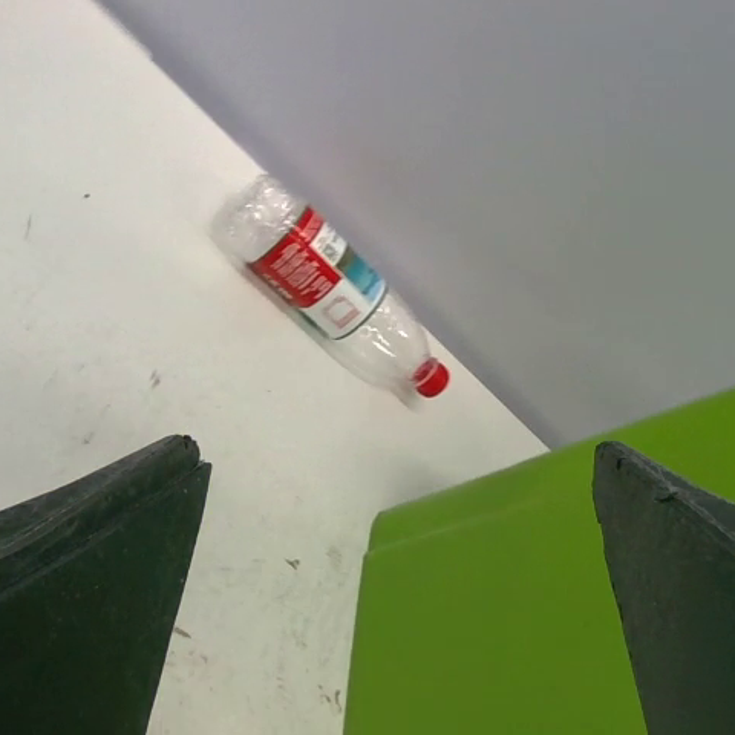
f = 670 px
how long is the plastic bottle at <274, 233> actually, not in the image
Round it.
=> 24 cm or so.
Out of the cap at <432, 374> and the plastic bottle at <274, 233>, which is closer in?
=> The plastic bottle.
Grasp planning: width of the plastic bottle at <274, 233>? Round it.
=> 7 cm or so.
